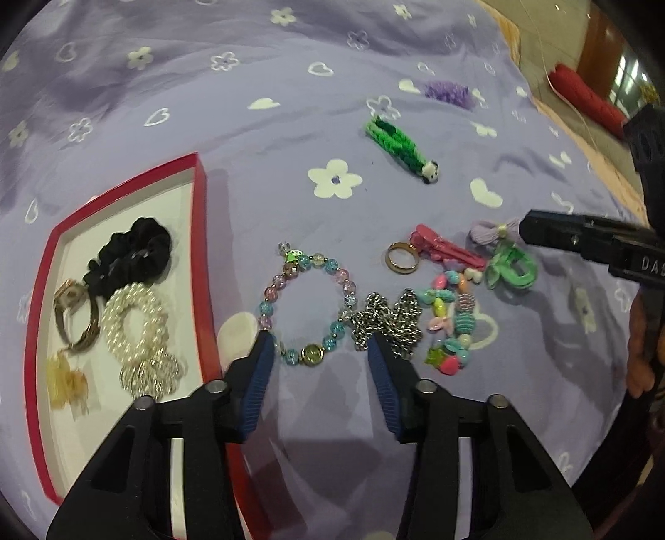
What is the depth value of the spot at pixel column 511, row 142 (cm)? About 24.0 cm.
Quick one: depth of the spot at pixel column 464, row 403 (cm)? About 6.7 cm.
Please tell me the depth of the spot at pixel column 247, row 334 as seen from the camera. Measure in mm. About 141 mm.
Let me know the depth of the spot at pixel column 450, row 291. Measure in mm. About 147 mm.
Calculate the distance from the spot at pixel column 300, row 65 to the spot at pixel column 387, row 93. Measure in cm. About 14.2 cm.
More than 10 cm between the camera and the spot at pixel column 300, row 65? Yes.
